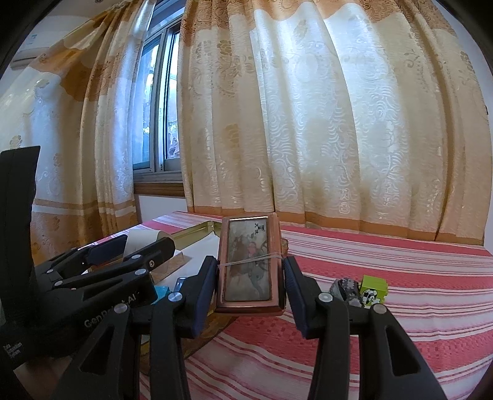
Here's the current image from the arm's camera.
Pushing the lime green block at (373, 289) to the copper-framed box at (235, 299) moves it, in depth from the camera, closer
The side of the image the copper-framed box at (235, 299) must move toward to reach the lime green block at (373, 289) is the right.
